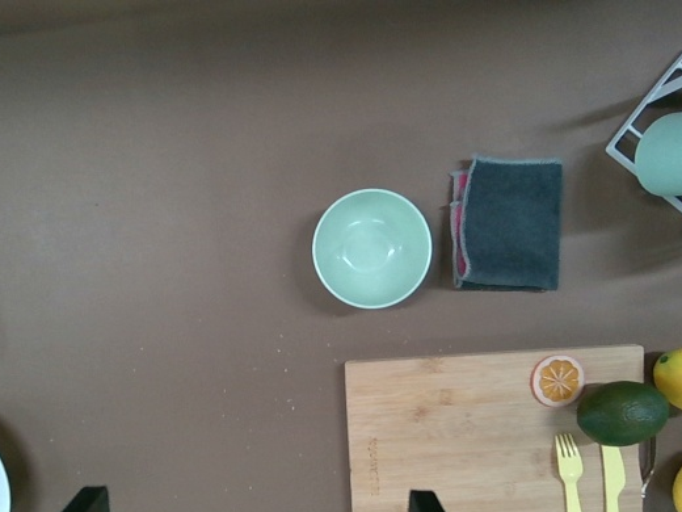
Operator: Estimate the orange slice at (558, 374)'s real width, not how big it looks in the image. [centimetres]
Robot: 5.7
